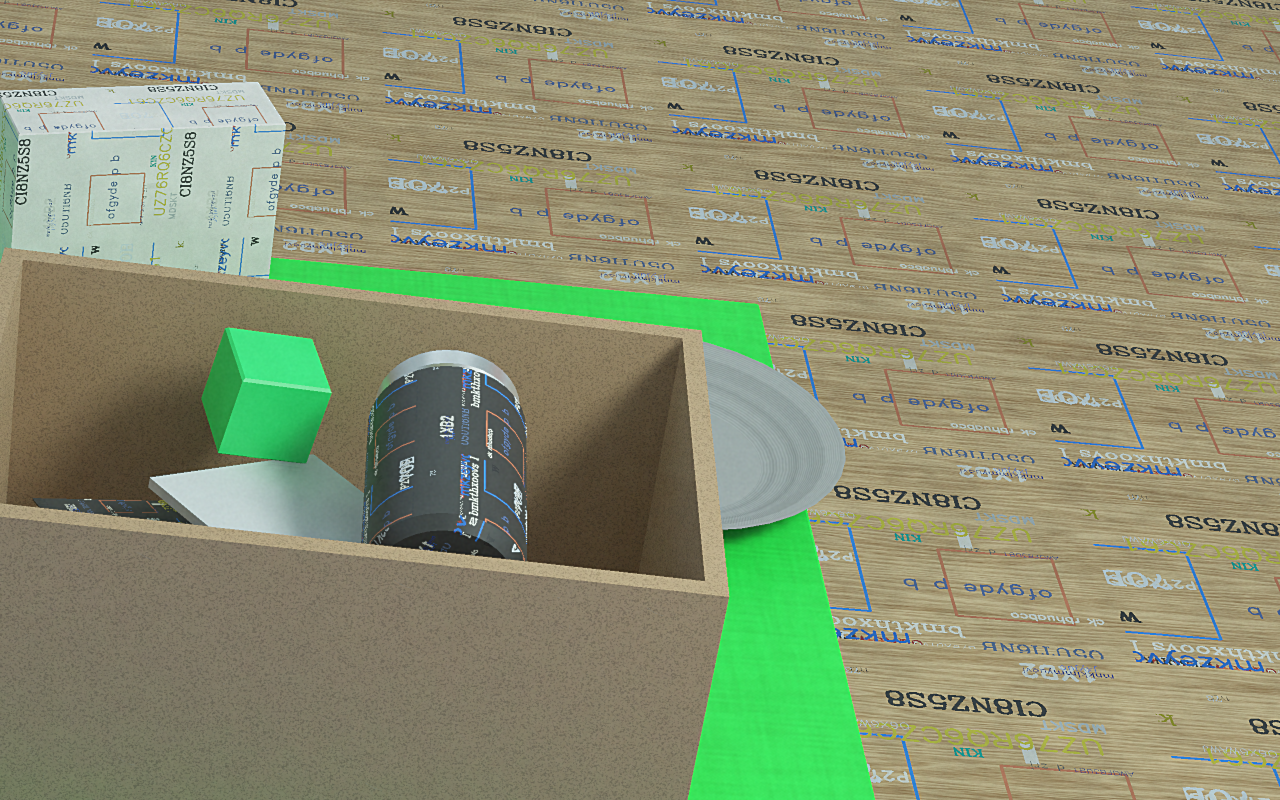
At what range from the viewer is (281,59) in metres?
4.076

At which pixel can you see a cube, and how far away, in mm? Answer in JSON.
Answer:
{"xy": [265, 395], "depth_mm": 1699}

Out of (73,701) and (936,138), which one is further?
(936,138)

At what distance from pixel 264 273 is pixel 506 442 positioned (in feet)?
1.438

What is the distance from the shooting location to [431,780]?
63.52 inches

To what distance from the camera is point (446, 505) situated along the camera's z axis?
1.576 metres

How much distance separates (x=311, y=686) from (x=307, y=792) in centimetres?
6.5

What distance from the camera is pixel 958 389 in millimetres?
3618

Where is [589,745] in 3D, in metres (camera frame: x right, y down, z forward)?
(-0.025, 0.171, 1.606)

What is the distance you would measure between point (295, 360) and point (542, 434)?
0.157 m

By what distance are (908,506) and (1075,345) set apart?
46.1 cm

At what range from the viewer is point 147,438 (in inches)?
70.72

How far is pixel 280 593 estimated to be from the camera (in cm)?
155.3

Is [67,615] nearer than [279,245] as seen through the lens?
Yes

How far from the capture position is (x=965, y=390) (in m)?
3.618

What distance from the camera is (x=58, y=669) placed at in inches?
61.86

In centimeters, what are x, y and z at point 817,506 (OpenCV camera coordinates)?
(18.4, 11.0, 335.8)

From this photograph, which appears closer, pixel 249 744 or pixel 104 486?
pixel 249 744
